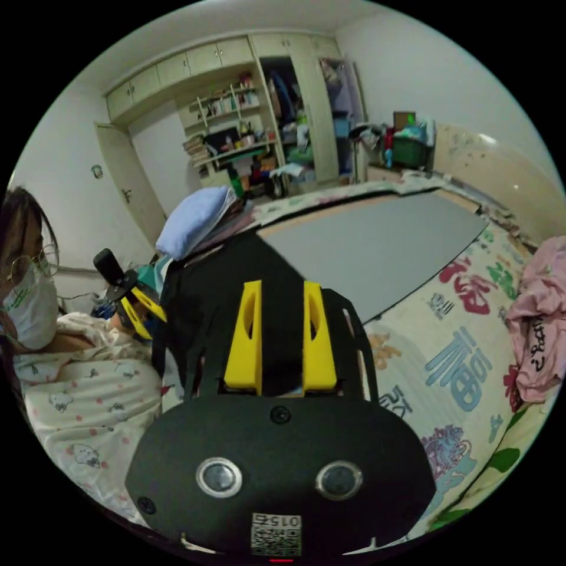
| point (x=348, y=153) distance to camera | 3.58 meters. |
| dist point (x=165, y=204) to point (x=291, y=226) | 5.31 meters. |
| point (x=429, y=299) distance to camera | 0.46 meters. |
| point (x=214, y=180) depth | 3.30 meters. |
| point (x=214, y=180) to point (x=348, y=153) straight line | 3.67 meters. |
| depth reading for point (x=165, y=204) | 4.10 meters. |
